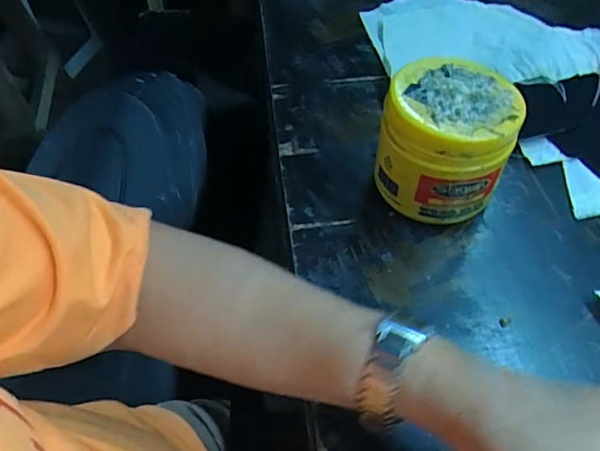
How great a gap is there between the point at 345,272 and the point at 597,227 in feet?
0.652

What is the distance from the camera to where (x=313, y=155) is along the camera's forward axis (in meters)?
0.432

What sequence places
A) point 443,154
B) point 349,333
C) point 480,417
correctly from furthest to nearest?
point 443,154 > point 349,333 > point 480,417

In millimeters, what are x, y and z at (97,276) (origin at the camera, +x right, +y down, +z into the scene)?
(-101, 25, 243)

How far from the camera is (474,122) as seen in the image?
31.2cm

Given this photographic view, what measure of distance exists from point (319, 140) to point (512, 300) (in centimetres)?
20.8

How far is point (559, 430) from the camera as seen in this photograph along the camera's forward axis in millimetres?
184

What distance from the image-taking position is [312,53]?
51.2 cm

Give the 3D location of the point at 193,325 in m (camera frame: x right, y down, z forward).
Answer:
(-0.059, 0.055, 0.268)

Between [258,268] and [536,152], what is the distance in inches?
10.78

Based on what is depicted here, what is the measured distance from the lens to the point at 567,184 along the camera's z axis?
39.5cm

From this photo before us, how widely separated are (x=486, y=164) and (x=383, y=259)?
100mm

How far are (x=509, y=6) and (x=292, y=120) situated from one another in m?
0.272

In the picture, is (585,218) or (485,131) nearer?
(485,131)

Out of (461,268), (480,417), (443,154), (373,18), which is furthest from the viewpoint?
(373,18)

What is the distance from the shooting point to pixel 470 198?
0.347 meters

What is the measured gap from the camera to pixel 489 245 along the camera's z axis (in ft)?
1.214

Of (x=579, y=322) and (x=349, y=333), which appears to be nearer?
(x=349, y=333)

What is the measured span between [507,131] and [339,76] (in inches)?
8.65

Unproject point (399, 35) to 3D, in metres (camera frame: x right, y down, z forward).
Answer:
(0.102, -0.195, 0.499)

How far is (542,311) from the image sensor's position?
1.103 feet

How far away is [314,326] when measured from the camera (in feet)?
0.798
